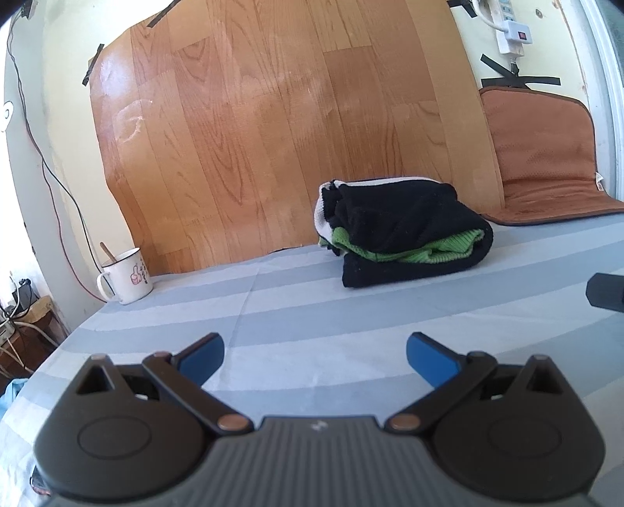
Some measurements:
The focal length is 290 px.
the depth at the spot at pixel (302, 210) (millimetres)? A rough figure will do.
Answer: Approx. 521 mm
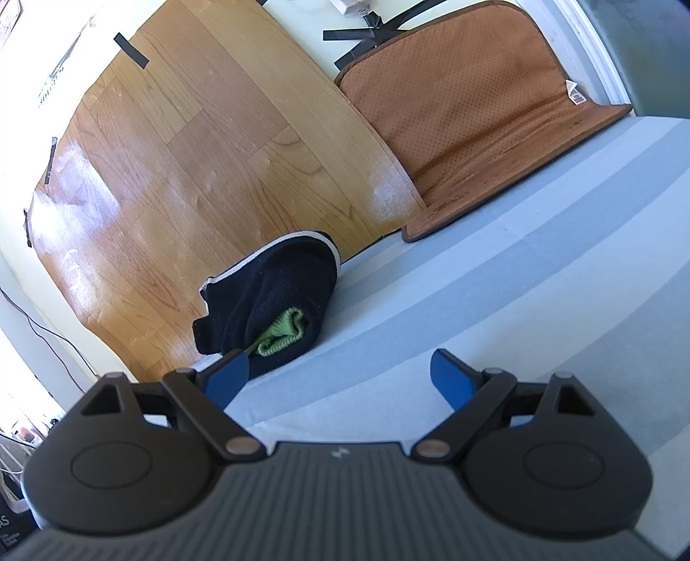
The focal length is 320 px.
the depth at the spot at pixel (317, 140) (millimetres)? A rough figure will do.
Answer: Approx. 430 mm
